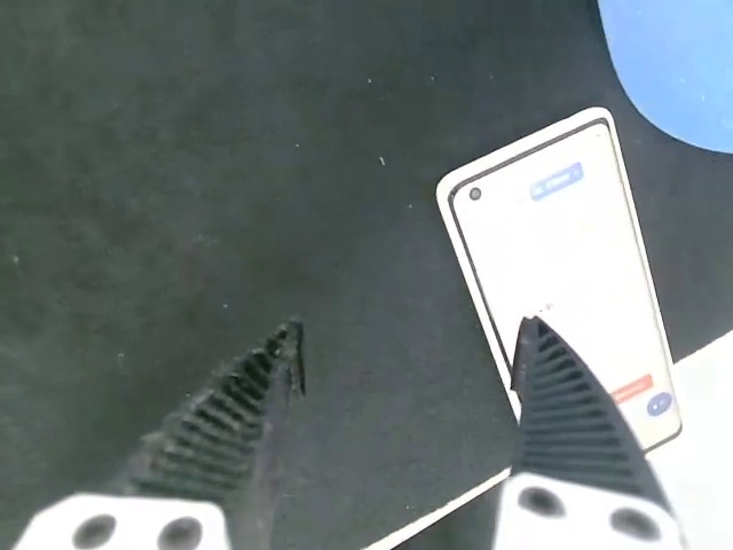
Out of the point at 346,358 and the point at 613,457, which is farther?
the point at 346,358

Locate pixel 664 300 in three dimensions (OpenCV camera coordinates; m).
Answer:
(0.134, 0.014, 0.229)

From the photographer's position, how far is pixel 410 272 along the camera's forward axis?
0.203 meters

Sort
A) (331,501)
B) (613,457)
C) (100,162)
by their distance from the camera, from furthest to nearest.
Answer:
1. (331,501)
2. (100,162)
3. (613,457)

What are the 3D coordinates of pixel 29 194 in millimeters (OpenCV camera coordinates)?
(-110, -24, 173)

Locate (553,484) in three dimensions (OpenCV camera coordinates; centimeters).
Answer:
(2.8, 3.2, 7.6)

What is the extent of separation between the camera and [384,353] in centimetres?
20.9

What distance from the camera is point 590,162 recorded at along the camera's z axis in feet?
0.667

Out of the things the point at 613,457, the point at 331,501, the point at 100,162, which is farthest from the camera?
the point at 331,501

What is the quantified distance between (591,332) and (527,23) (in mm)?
127

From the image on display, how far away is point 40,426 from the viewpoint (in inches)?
7.54

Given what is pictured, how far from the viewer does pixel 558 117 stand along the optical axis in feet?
0.653

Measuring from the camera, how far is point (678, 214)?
8.64 inches

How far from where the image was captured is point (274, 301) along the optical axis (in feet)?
0.644

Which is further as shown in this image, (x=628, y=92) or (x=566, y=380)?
(x=628, y=92)

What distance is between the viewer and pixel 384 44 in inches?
7.15

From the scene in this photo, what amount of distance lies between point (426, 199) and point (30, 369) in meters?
0.157

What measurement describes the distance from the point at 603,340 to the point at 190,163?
182mm

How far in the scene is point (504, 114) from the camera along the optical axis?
0.195 meters

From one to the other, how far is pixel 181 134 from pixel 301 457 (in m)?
0.134

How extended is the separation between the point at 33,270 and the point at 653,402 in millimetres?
260

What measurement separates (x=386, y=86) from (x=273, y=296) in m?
0.087
